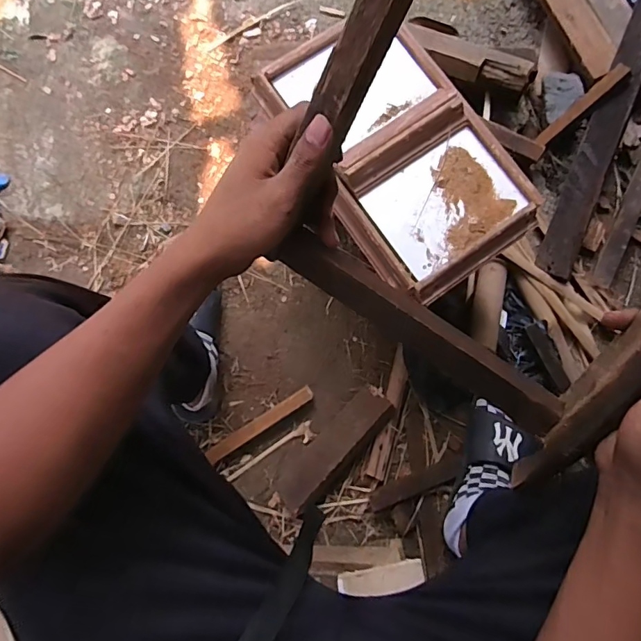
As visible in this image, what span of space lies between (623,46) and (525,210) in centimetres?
48.0

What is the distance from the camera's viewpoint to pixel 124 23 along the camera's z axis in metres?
0.986

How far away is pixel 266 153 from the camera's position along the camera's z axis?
30.6cm

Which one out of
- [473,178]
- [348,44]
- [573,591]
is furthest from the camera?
[473,178]

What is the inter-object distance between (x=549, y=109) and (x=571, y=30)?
16.5 centimetres

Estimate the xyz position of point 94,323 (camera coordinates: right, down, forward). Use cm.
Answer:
(-14.5, 0.0, 31.8)

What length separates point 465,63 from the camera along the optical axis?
0.802 meters

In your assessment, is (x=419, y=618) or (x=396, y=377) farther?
(x=396, y=377)

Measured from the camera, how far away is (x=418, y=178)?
0.582m

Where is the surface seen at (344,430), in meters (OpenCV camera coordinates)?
(0.045, 0.181, 0.790)

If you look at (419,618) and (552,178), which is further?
(552,178)

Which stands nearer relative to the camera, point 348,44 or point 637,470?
point 348,44

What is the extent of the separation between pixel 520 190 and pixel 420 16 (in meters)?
0.612

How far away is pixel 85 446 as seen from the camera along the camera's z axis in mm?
319

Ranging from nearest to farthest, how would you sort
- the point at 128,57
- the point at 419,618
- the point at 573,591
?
the point at 573,591
the point at 419,618
the point at 128,57

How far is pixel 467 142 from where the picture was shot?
57.5cm

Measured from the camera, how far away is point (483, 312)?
2.483 feet

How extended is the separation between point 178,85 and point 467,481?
0.931 meters

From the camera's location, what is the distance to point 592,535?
12.85 inches

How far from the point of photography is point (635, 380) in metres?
0.302

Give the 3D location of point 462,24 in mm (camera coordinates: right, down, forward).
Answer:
(305, -631, 932)

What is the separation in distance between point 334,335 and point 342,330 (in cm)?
1.8

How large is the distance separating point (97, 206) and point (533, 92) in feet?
2.950
